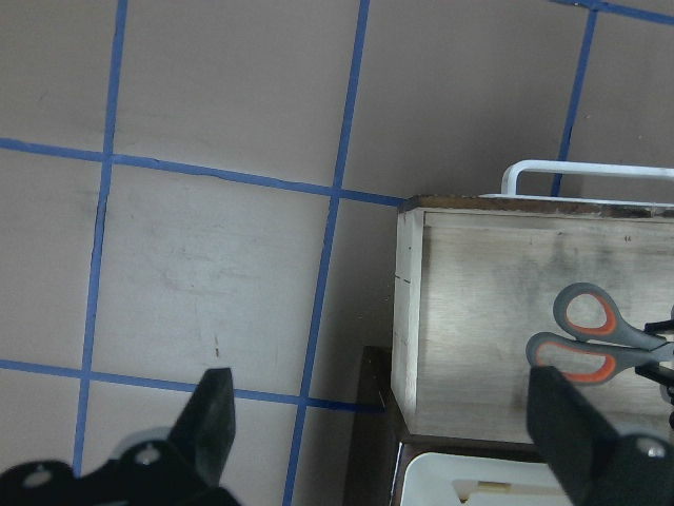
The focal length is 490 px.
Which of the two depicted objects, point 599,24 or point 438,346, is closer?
point 438,346

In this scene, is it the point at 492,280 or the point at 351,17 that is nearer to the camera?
the point at 492,280

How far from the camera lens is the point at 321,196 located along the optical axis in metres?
0.523

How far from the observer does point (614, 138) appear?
535 millimetres

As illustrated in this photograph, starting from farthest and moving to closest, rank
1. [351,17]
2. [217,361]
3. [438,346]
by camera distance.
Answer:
[217,361], [351,17], [438,346]

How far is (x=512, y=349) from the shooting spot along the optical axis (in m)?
0.429

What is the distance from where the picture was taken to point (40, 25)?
18.92 inches

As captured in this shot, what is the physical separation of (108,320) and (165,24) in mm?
311

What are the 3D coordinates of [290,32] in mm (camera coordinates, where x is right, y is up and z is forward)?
(-55, 221, 496)

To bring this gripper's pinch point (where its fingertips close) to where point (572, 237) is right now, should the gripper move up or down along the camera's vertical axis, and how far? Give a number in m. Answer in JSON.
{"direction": "up", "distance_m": 0.051}

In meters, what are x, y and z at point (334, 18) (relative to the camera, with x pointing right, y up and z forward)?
(-0.011, 0.235, 0.497)

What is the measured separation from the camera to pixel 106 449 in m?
0.547

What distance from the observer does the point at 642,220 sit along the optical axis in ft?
1.303

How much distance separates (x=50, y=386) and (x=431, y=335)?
16.37 inches

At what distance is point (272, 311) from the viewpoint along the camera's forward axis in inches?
21.16

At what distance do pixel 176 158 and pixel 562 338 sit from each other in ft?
1.341

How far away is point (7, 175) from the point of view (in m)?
0.499

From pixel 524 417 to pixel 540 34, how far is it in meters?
0.384

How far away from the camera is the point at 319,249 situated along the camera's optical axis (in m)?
0.531

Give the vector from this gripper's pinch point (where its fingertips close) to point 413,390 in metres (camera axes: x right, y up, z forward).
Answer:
(0.041, -0.068, 0.218)

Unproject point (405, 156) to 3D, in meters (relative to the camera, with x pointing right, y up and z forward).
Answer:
(0.065, 0.101, 0.522)

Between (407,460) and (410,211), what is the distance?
18.0 centimetres

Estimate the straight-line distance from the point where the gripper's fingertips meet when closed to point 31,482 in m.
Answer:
0.098

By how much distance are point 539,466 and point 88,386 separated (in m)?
0.458

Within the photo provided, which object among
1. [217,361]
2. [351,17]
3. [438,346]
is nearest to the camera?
[438,346]

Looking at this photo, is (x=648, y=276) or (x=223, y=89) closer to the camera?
(x=648, y=276)

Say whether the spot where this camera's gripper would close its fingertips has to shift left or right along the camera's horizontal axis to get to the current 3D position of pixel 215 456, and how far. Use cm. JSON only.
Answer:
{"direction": "left", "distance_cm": 4.4}
